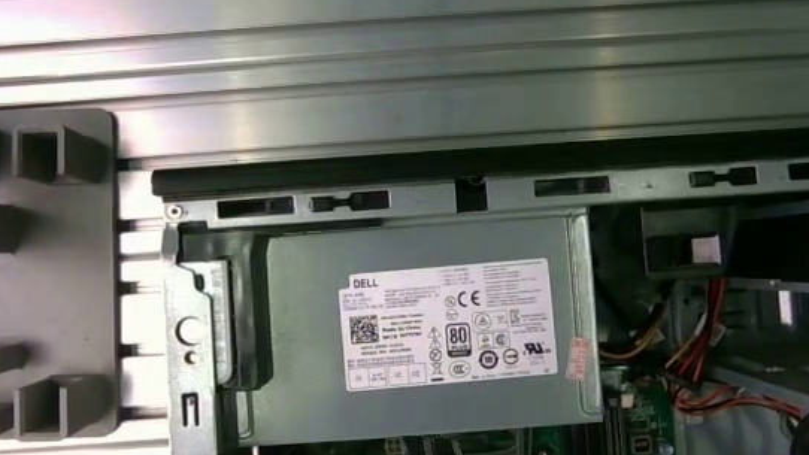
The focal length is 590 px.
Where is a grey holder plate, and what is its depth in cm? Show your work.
Position in the image: (38, 302)
Edge pixels: (10, 111), (10, 436)
Apparent span = 436 - 111 = 325 px
Real span: about 20.5 cm
Distance from the camera = focal length * real span / apparent span = 590 * 20.5 / 325 = 37.2 cm
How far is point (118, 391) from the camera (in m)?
0.372
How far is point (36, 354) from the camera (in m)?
0.368
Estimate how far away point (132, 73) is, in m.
0.381
